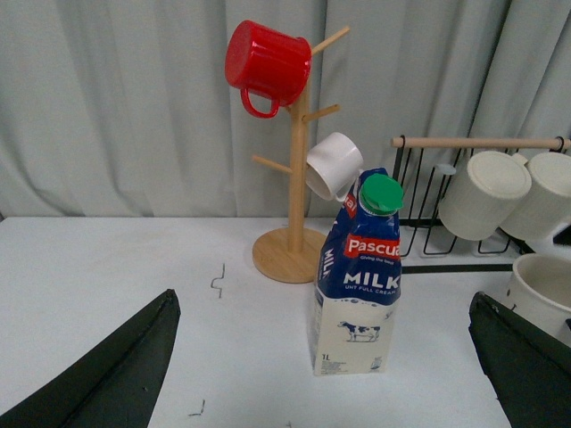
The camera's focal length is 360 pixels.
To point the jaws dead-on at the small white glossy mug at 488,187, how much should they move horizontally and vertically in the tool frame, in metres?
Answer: 0.229 metres right / 0.105 metres down
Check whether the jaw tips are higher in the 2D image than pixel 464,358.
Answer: yes
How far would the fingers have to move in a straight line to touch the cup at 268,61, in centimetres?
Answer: 30.4 centimetres
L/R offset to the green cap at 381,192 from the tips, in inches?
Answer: 2.5 inches right
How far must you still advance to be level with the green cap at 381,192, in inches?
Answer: 6.4 inches
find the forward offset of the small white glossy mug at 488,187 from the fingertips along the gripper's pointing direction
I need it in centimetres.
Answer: 29.8 centimetres
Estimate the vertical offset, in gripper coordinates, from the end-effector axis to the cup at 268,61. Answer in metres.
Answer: 0.029 metres up
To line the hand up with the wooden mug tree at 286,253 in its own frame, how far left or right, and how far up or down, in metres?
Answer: 0.006 metres left / 0.235 metres down
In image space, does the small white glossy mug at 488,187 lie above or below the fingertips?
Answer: above
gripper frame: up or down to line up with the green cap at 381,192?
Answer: down
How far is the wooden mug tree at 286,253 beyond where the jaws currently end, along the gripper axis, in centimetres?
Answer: 35.0 centimetres
